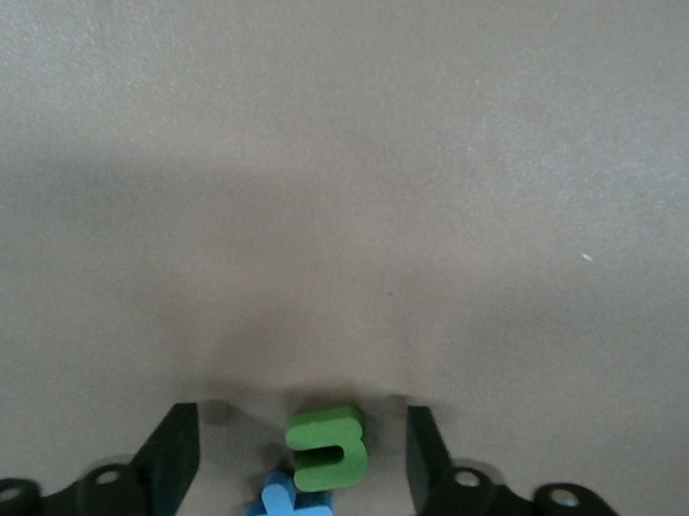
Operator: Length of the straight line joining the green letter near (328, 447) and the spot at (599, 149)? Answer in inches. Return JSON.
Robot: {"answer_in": 5}
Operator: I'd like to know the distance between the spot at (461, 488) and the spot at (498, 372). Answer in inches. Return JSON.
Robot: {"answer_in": 2}
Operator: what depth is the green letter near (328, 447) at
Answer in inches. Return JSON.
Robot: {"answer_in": 6}
